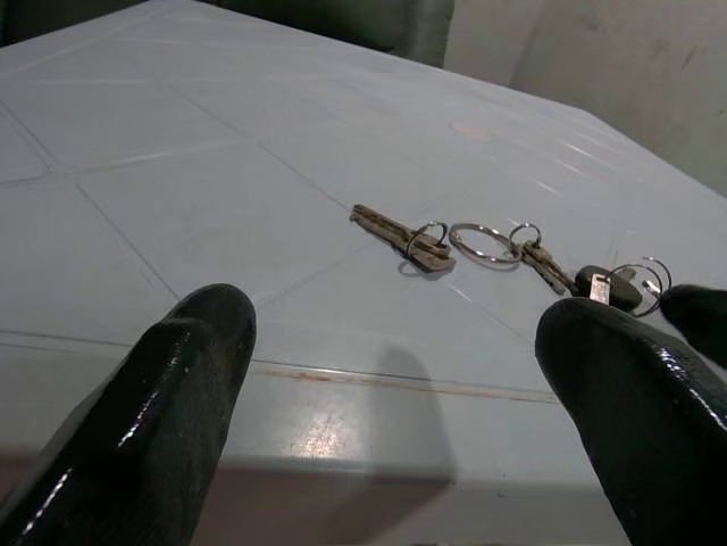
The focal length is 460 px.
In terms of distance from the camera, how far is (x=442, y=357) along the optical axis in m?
0.17

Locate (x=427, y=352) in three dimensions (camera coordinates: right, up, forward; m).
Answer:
(0.021, -0.029, 0.167)

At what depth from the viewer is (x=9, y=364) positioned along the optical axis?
113 millimetres

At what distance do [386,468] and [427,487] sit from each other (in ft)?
0.04

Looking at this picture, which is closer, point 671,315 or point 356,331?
point 356,331

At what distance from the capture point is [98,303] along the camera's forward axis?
0.458ft

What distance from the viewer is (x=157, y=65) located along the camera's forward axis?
0.36 meters

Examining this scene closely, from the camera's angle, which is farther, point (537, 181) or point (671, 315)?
point (537, 181)

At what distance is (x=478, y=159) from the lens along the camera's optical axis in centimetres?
40.2

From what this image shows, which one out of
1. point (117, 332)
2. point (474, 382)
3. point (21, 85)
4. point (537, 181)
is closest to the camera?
point (117, 332)

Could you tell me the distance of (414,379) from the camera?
15.3 cm

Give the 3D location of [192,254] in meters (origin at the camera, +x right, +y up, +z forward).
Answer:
(-0.068, 0.007, 0.174)

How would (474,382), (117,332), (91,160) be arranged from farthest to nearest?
(91,160), (474,382), (117,332)

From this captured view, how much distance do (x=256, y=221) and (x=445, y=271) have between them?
92mm

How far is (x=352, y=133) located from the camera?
35.9cm

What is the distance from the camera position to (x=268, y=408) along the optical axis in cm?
12.6

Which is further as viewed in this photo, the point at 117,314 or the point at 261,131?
the point at 261,131

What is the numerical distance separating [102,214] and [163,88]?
18.4 cm

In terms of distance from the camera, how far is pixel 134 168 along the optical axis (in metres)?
0.22

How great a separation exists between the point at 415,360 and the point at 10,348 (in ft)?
0.39

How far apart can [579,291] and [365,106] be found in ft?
0.94

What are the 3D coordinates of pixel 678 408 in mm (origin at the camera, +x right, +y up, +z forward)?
(43, -19, 63)

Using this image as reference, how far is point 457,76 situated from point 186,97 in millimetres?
551
